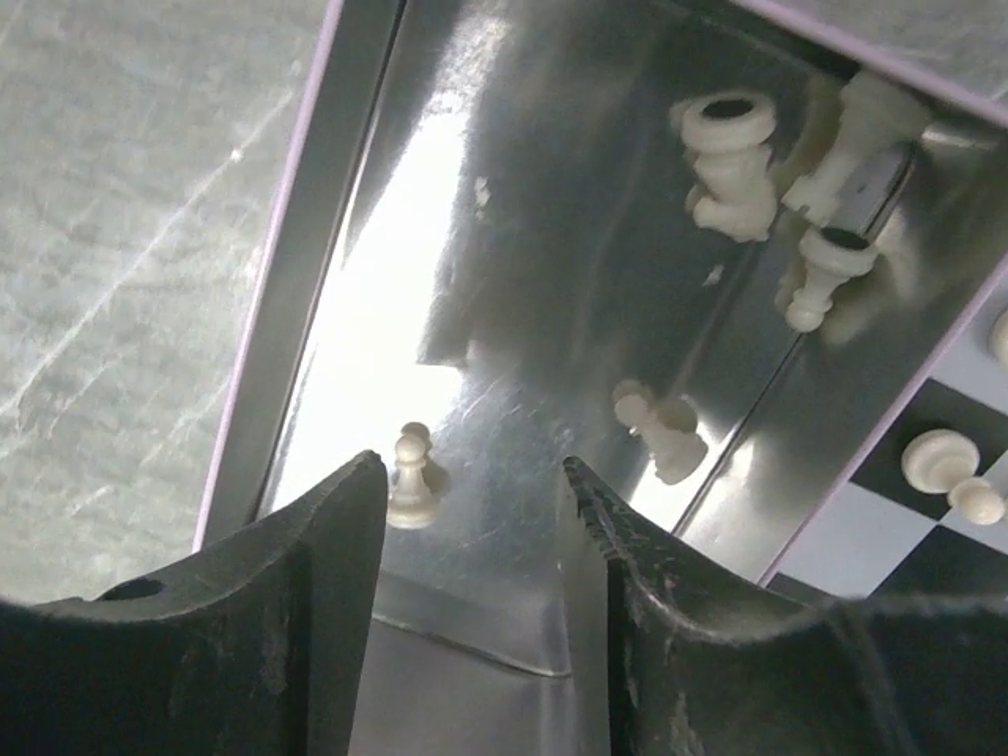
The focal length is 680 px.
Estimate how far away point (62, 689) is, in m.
0.04
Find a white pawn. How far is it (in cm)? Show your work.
Location: (942, 457)
Opposite edges: (946, 494), (976, 446)
Size in pixels = sqrt((976 - 946)^2 + (494 - 446)^2) = 57 px
Real size: about 1.3 cm
Depth = focal length * real size / size in pixels = 680 * 1.3 / 57 = 15.5 cm
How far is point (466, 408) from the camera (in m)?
0.18
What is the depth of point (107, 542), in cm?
21.4
